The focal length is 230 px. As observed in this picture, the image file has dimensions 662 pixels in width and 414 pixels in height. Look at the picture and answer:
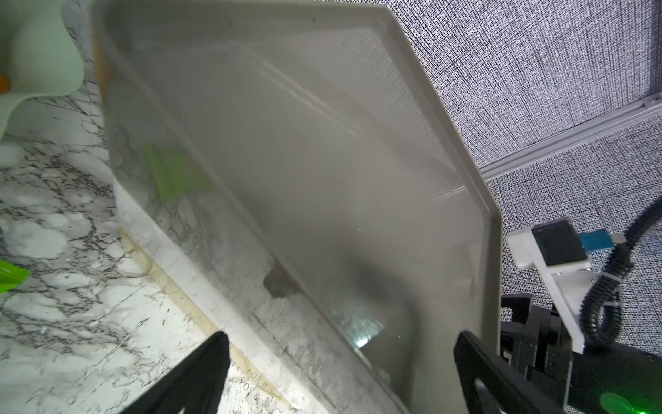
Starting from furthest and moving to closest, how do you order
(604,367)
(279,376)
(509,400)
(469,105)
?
(469,105), (279,376), (604,367), (509,400)

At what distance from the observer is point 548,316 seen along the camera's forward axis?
0.611 ft

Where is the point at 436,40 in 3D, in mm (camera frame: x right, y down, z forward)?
(189, -291, 428)

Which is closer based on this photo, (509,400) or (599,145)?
(509,400)

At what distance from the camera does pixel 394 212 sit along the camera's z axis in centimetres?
12.4

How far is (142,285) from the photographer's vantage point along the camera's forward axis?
20.0cm

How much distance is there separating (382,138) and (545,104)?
661 millimetres

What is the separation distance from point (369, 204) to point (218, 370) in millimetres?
87

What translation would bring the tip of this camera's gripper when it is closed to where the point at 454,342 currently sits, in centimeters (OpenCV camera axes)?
(8.5, 3.9, 6.9)

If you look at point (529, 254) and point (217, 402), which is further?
point (529, 254)

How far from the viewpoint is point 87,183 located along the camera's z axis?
0.20m

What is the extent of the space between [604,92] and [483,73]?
0.30 meters

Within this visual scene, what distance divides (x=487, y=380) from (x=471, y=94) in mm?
598

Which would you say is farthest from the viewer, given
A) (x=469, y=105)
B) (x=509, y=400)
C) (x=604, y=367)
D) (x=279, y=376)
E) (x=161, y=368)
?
(x=469, y=105)

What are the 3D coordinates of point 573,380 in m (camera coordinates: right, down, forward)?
(0.175, 0.118, 0.169)

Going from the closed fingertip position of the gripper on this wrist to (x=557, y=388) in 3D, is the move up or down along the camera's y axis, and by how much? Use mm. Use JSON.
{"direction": "down", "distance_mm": 72}

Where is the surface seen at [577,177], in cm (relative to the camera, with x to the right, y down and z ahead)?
(63.7, -7.6, 60.7)

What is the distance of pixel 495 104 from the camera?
1.797 ft

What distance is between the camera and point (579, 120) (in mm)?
589

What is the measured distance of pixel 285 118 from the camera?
9.0cm

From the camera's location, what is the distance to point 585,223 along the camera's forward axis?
57.5cm

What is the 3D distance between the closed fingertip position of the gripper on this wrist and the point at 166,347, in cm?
19.0

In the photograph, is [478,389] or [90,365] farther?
[90,365]

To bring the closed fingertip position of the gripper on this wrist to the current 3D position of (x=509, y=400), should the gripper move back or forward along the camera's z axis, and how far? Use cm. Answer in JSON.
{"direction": "back", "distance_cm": 3.1}

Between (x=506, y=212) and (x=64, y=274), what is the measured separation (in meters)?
0.90

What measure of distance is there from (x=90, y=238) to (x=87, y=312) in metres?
0.05

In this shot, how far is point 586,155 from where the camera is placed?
1.979ft
